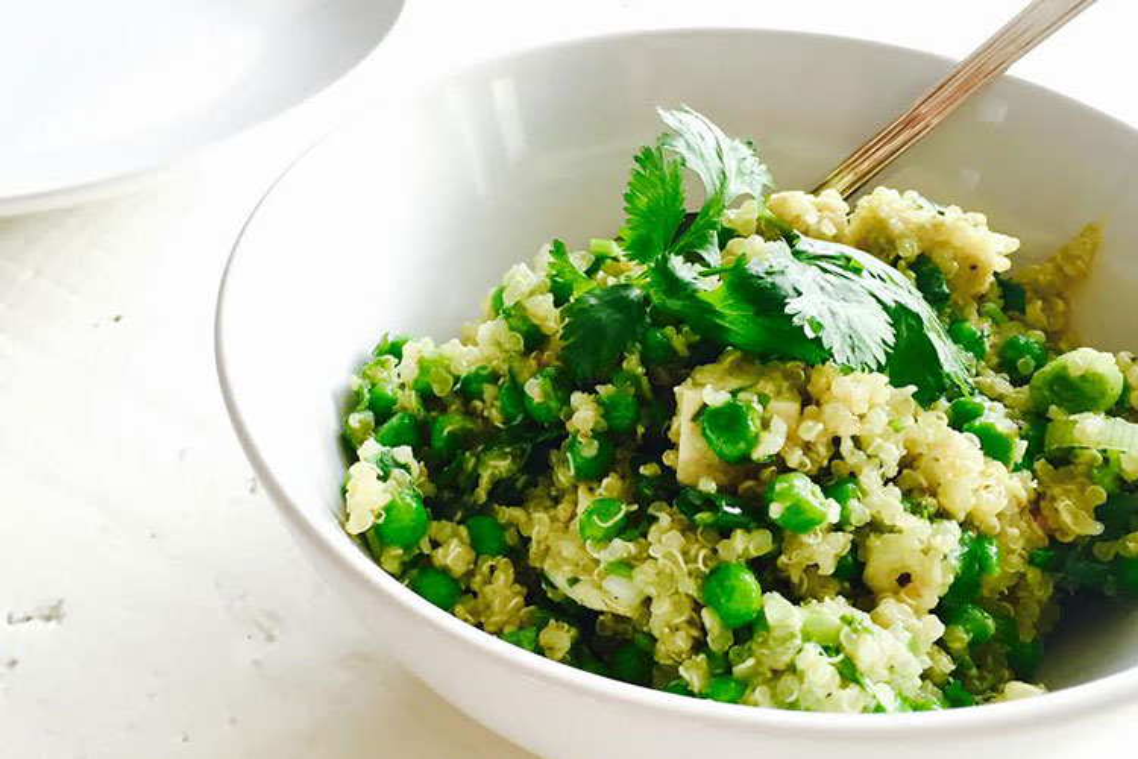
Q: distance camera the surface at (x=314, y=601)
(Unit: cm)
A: 29.6 cm or so.
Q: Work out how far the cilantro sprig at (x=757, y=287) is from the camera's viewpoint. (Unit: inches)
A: It's roughly 10.2 in from the lens.
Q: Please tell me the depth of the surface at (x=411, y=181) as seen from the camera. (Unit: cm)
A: Looks like 31.3 cm.
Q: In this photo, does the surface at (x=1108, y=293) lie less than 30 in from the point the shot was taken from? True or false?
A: True.
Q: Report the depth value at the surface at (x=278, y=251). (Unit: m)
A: 0.285 m or so.
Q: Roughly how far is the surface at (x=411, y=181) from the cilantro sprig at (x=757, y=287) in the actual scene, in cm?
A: approx 7.6 cm
